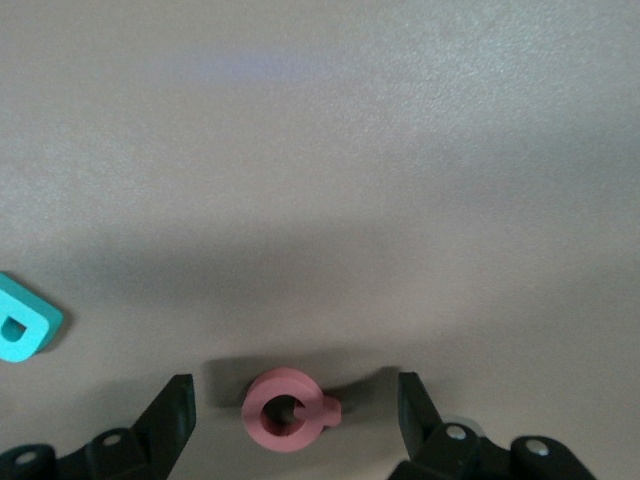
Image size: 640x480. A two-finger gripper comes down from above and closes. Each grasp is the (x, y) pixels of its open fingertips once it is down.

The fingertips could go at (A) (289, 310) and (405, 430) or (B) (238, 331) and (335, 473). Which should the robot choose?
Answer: B

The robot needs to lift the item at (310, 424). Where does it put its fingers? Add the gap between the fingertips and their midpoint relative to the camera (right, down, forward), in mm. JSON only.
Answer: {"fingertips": [[218, 395], [365, 422]], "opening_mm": 61, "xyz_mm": [-12, 68, 157]}

